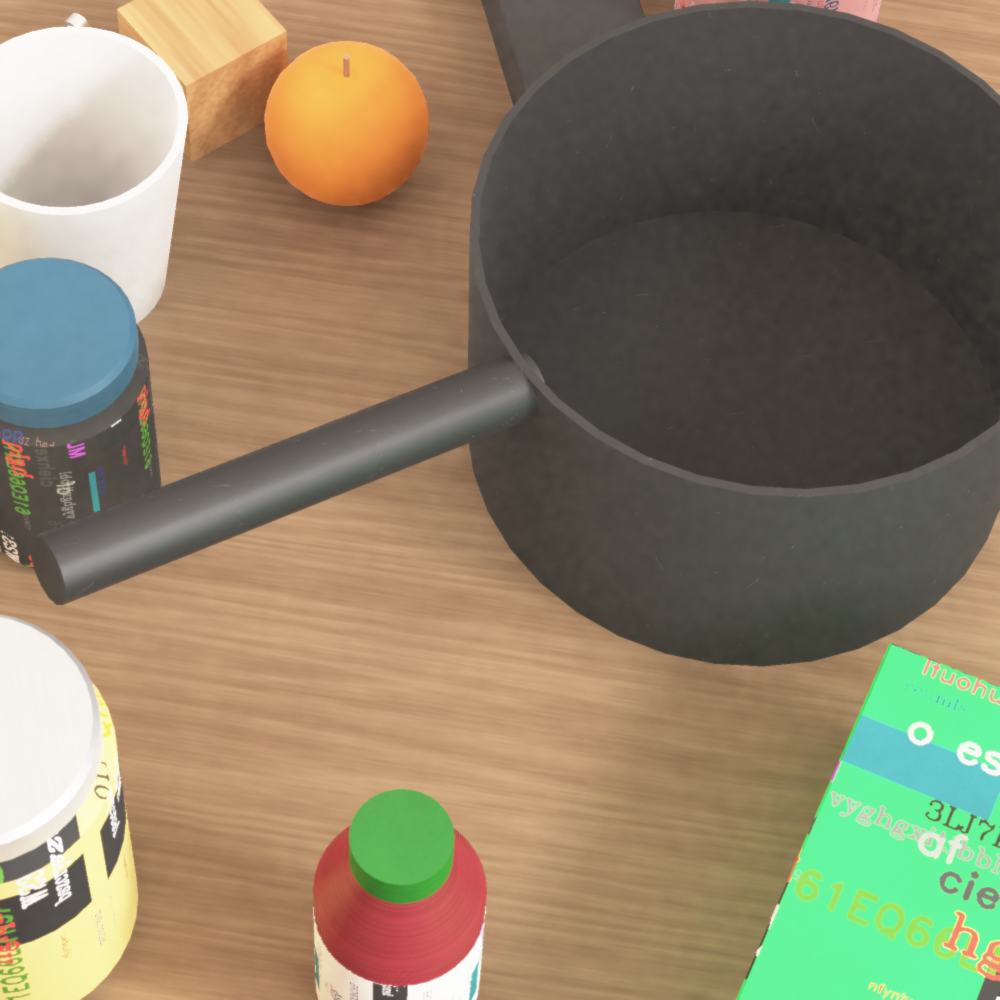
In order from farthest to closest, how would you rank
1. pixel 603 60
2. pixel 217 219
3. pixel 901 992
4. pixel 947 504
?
1. pixel 217 219
2. pixel 603 60
3. pixel 947 504
4. pixel 901 992

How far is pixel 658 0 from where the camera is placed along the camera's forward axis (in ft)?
3.85

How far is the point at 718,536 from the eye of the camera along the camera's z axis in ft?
3.11

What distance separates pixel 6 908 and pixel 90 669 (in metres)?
0.16

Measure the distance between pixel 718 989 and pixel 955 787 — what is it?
10.4 centimetres

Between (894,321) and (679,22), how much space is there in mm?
146

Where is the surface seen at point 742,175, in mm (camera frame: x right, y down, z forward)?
(89, -119, 1099)

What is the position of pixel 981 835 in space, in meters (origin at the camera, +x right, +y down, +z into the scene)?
(0.147, 0.103, 0.916)

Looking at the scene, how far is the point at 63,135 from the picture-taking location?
3.521 ft

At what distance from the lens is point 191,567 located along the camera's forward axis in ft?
3.39

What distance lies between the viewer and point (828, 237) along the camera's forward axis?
1.11 meters

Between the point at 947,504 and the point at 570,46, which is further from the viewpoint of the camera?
the point at 570,46

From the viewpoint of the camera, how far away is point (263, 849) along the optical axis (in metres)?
0.98

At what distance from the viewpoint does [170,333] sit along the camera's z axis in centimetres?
108.3

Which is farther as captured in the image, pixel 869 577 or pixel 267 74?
pixel 267 74

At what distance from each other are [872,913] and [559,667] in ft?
0.54

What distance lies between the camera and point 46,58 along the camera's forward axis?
104.4 cm
